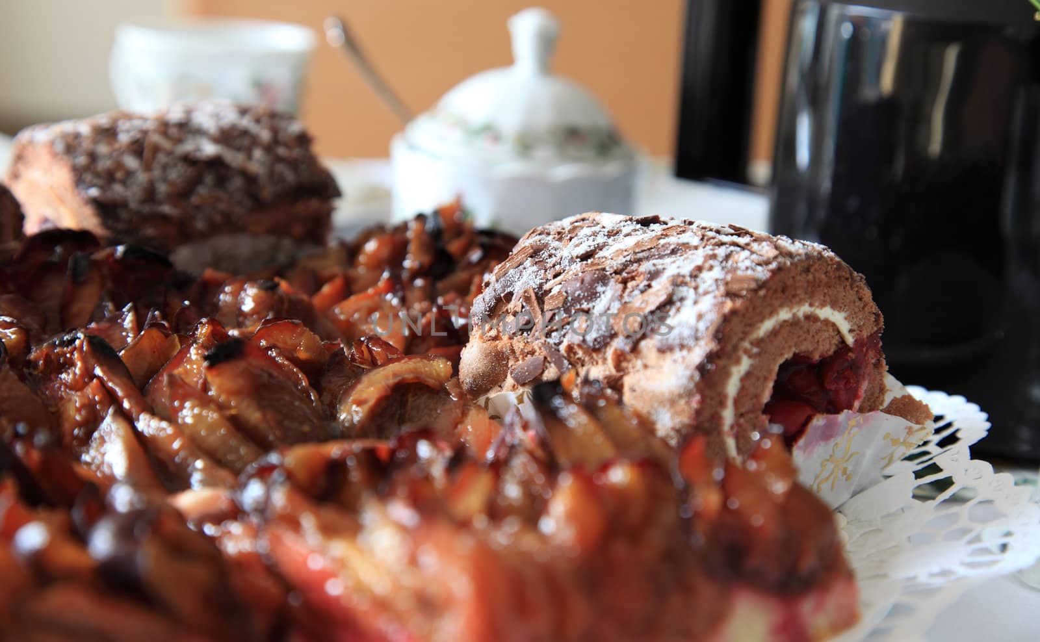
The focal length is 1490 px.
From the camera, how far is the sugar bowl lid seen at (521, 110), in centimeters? 67.5 cm.
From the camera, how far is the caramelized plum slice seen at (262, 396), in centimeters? 39.9 cm.
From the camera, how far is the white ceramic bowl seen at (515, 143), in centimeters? 67.0 cm.
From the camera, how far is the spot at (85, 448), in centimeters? 39.5 cm.
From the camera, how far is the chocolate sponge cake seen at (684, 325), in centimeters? 39.3 cm.
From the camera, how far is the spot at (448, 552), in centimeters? 31.7 cm.
